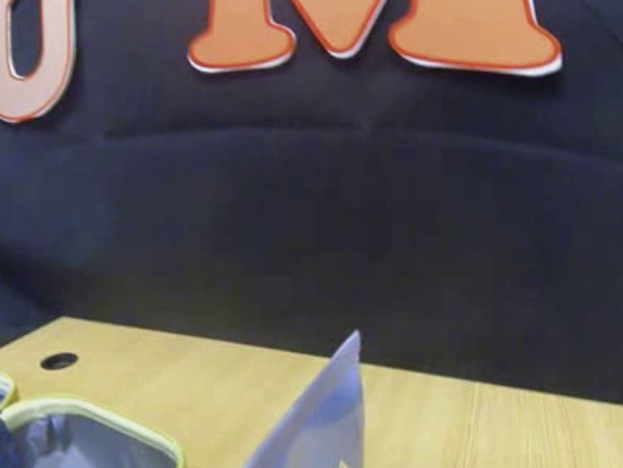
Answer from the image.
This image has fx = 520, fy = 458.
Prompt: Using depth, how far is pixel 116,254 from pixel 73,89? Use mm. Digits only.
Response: 264

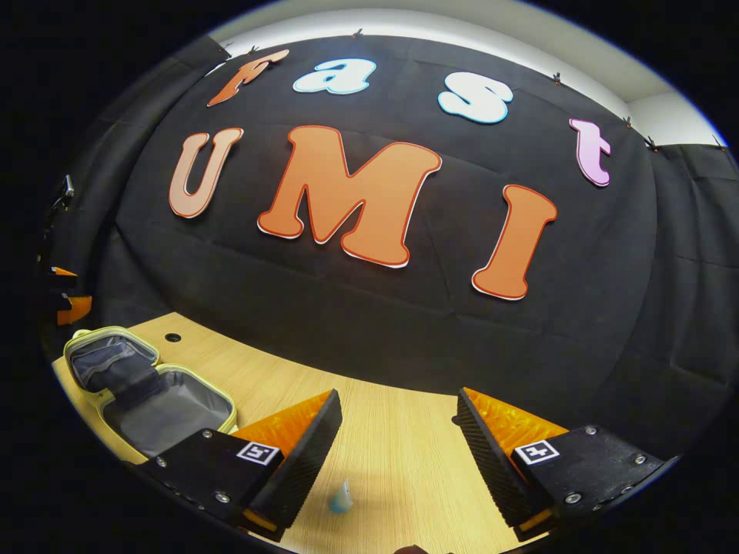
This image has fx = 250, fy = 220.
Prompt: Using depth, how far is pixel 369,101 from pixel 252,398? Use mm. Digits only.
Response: 837

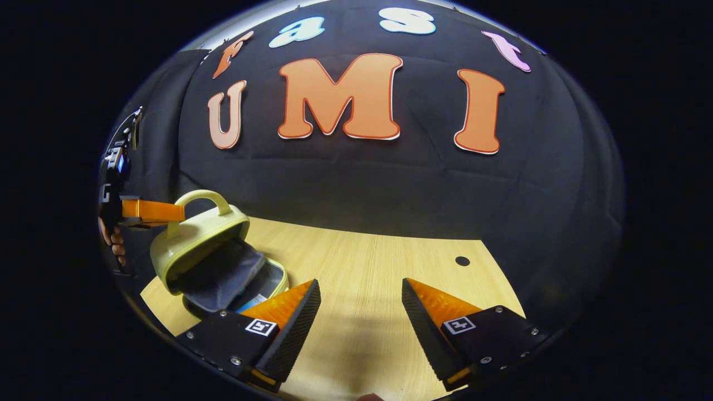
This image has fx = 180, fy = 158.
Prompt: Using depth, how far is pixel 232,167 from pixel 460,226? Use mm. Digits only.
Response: 894

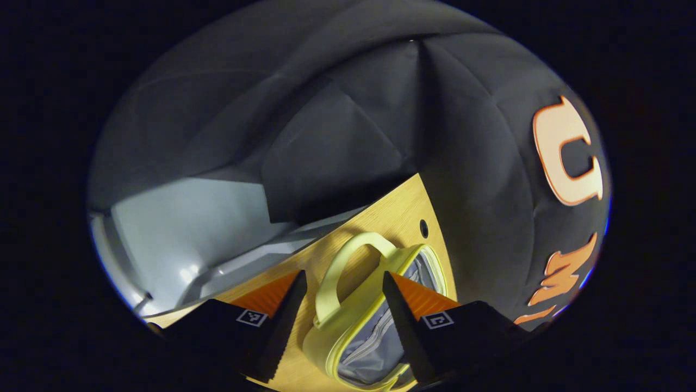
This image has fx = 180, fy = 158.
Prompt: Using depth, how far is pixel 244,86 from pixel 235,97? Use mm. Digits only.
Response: 45

